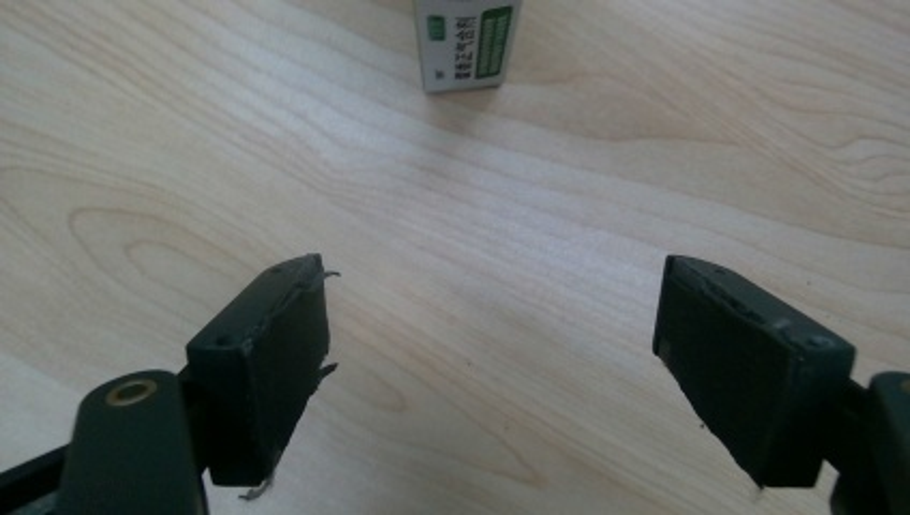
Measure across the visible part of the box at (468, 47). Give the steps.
Actual size ~ 2.7 cm
Endpoints: (419, 47), (509, 47)
Size in pixels = 509 - 419 = 90 px
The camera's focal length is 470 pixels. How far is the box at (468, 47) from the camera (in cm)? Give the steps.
Distance from the camera = focal length * actual size / size in pixels = 470 * 2.7 / 90 = 14.1 cm
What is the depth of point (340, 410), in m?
0.150
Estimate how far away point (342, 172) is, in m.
0.158
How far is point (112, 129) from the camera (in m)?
0.156
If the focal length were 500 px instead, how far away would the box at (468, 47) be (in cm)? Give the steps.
Distance from the camera = focal length * actual size / size in pixels = 500 * 2.7 / 90 = 15.0 cm
